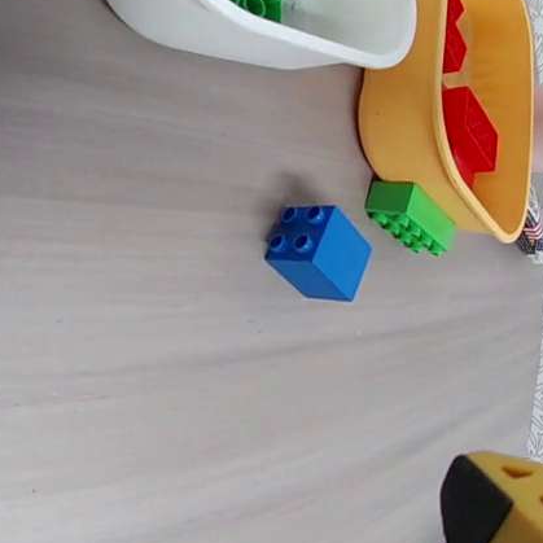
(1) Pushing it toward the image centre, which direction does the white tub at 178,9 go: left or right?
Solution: right
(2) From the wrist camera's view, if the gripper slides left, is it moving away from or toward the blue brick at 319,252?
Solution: away from
